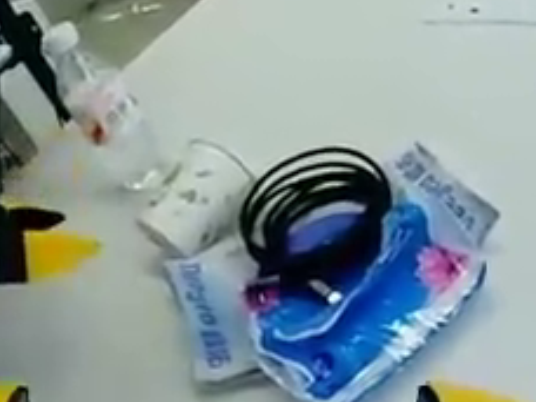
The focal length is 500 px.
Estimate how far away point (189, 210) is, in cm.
35.8
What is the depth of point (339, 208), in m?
0.35
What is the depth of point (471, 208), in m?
0.28
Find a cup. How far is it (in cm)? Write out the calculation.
Location: (198, 201)
Endpoints: (166, 249), (231, 154)
Apparent size = √((231 − 166)² + (249 − 154)²) = 115 px
Physical size ≈ 8.5 cm
Depth = focal length × physical size / apparent size = 500 × 8.5 / 115 = 37.0 cm
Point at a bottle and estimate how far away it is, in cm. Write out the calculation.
Location: (109, 118)
Endpoints: (75, 121), (128, 90)
Apparent size = √((128 − 75)² + (121 − 90)²) = 61 px
Physical size ≈ 5.5 cm
Depth = focal length × physical size / apparent size = 500 × 5.5 / 61 = 45.1 cm
